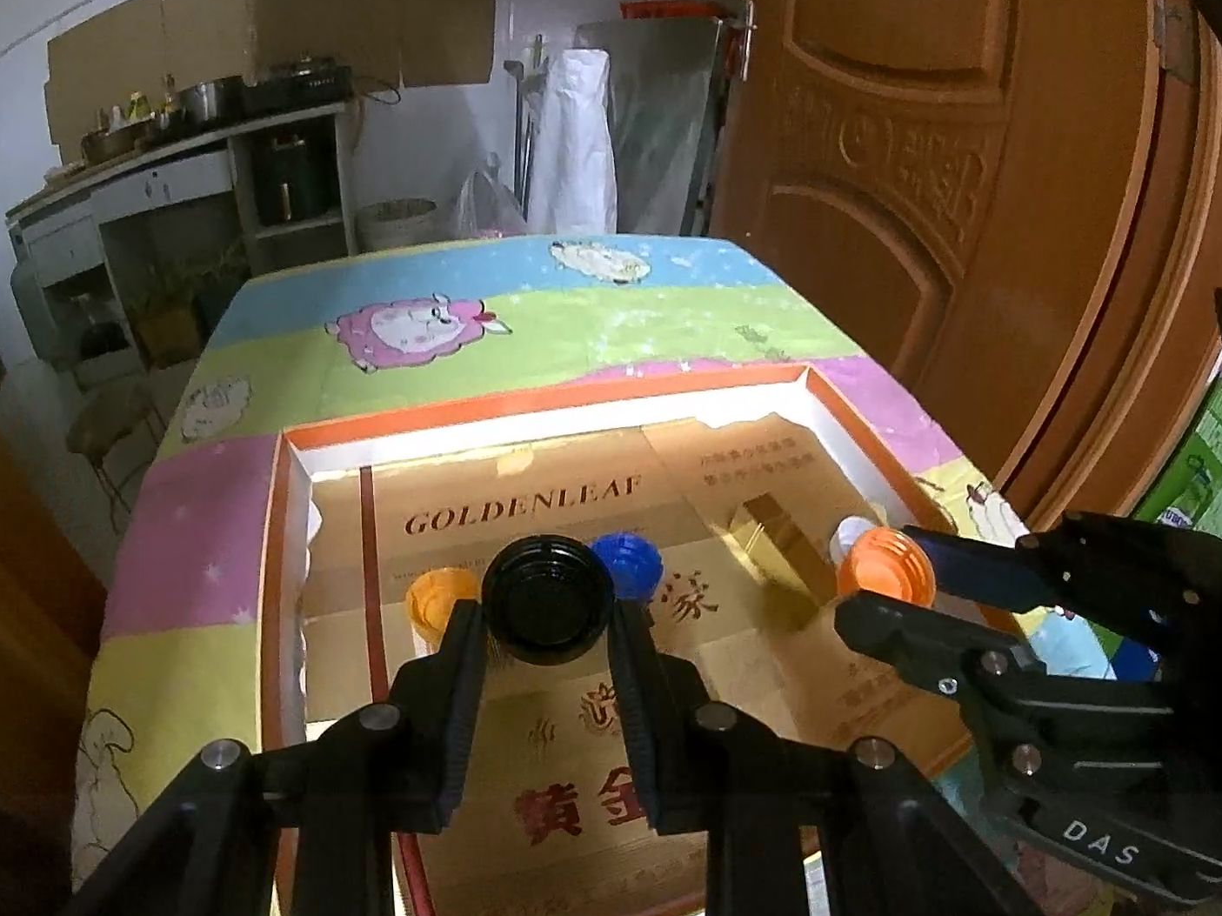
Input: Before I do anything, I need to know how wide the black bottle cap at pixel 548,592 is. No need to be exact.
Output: 0.03 meters
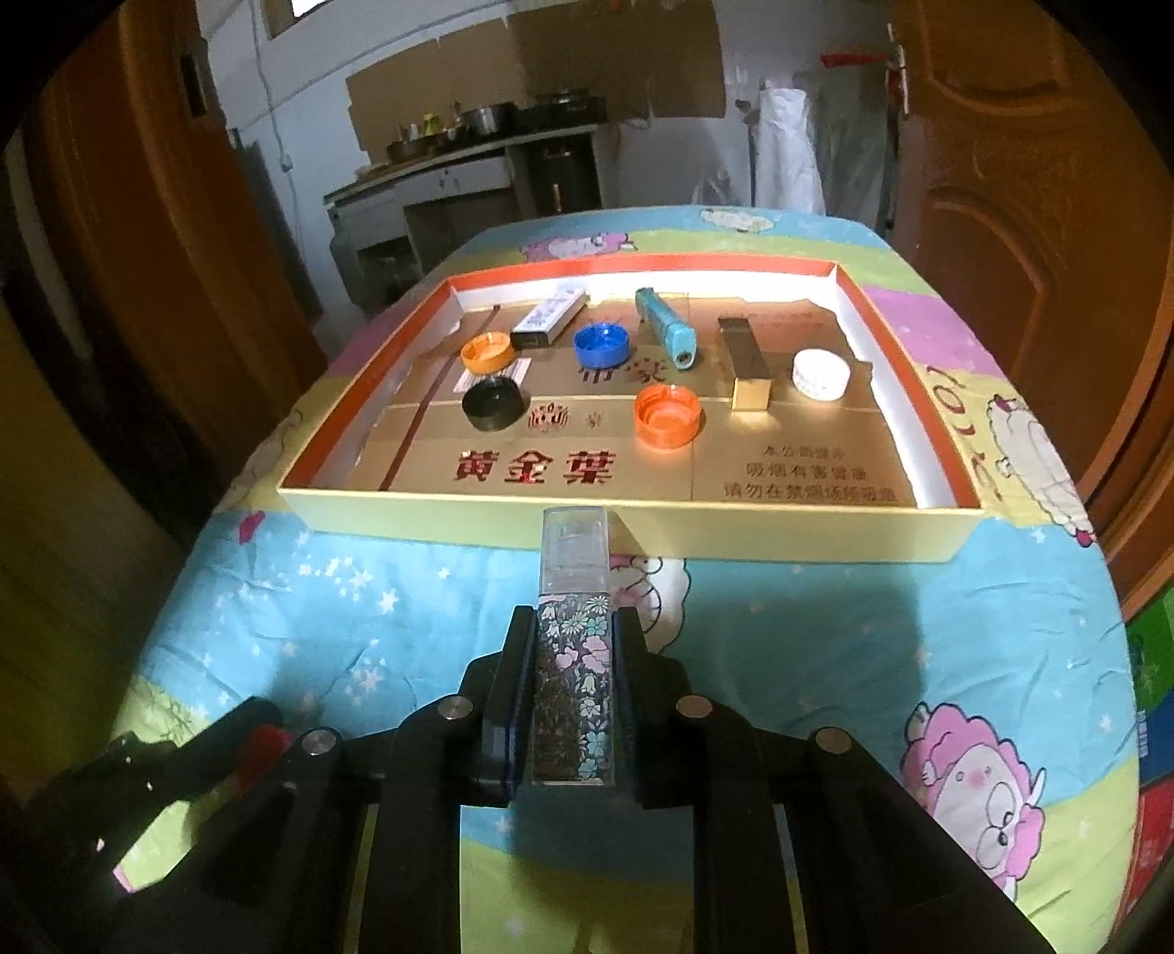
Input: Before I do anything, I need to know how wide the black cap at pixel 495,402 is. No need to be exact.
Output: 0.03 meters
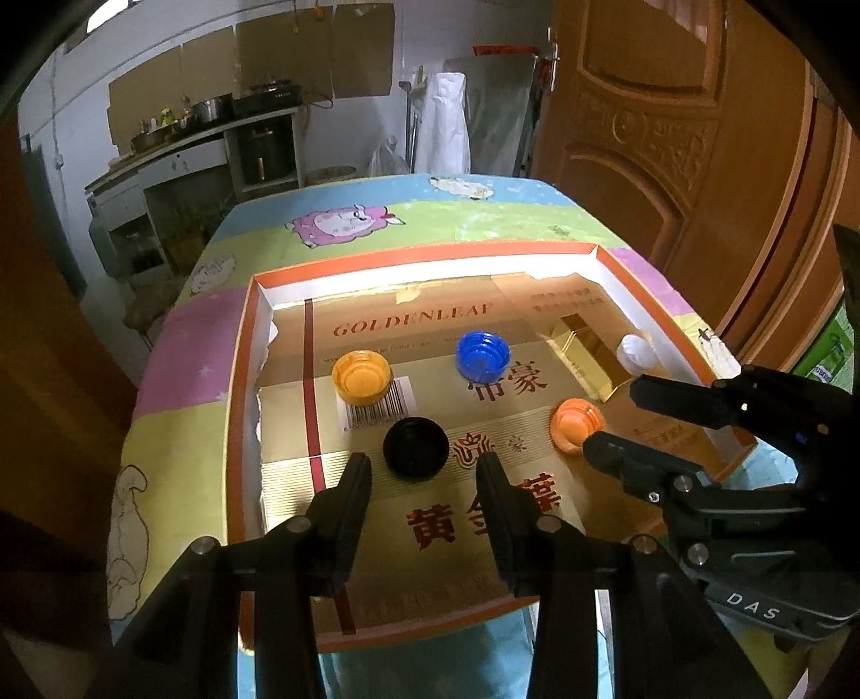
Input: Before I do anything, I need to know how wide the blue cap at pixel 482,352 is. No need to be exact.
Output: 0.03 meters
